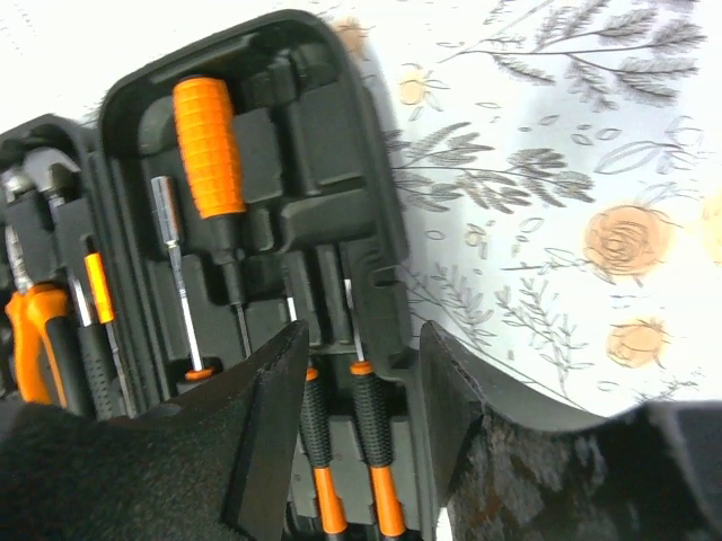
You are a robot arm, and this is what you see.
(1) Are both of these false from the camera's view: 'the orange handle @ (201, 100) is left of the gripper' and 'the gripper is right of the orange handle'?
Solution: no
(2) If the orange handle gets towed away from the middle of the image, which side goes first, left or right?
Solution: left
